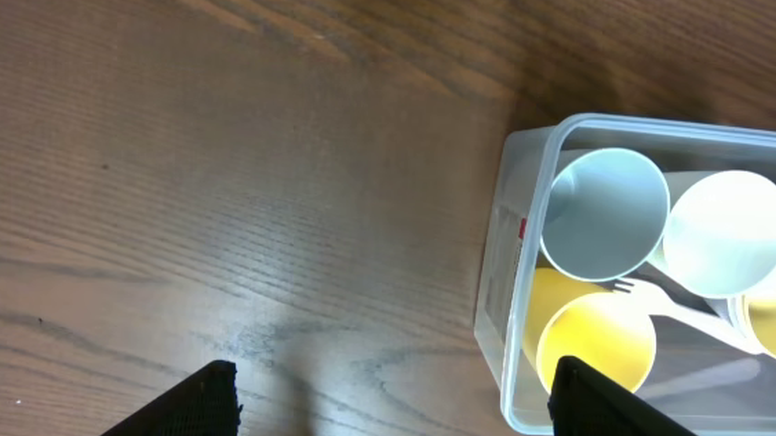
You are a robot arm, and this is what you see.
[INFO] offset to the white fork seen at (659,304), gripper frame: Right by 8.8 inches / down by 5.8 inches / forward by 8.9 inches.
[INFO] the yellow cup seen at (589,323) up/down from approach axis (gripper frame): Down by 4.1 inches.
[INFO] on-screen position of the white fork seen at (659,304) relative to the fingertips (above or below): Above.
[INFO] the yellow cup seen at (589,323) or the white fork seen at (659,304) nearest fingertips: The yellow cup.
